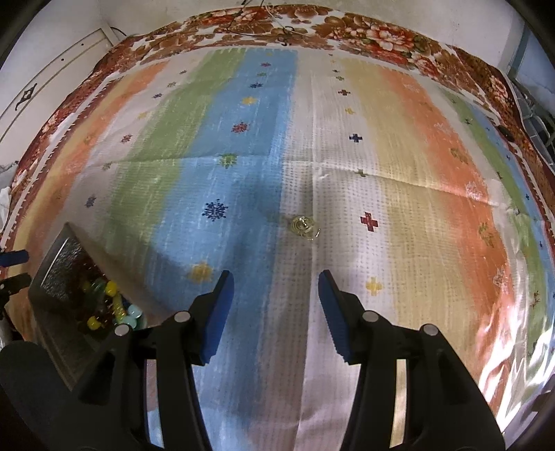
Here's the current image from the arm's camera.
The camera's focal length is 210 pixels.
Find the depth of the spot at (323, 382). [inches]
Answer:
That's 4.8 inches.
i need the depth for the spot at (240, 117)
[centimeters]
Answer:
25.2 centimeters or so.
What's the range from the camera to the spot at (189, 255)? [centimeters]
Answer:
It's 17.2 centimeters away.
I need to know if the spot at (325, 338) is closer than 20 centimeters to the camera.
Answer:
Yep
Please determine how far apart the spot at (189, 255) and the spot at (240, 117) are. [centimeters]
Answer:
My estimate is 18.7 centimeters.
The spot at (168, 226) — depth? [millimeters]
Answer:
184 millimeters, roughly.
